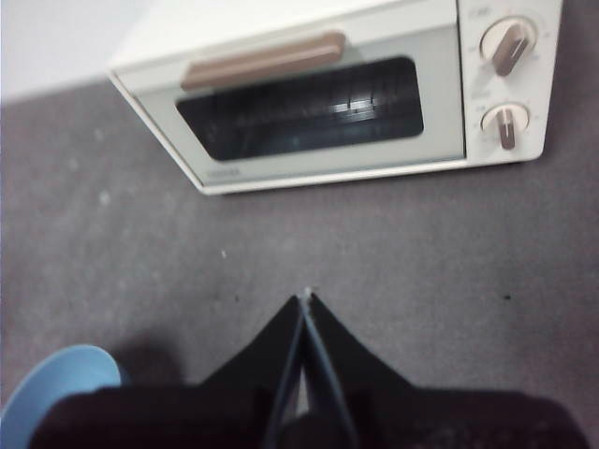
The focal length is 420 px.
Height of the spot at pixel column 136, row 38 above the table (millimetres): 202
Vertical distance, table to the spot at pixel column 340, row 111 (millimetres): 110
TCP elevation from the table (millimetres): 233
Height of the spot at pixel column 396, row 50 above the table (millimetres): 161
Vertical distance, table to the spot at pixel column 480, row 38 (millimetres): 160
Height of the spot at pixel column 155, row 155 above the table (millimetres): 0
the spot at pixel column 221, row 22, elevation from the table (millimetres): 202
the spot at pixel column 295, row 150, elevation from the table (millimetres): 69
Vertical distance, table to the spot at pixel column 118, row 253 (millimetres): 0
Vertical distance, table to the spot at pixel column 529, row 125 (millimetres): 70
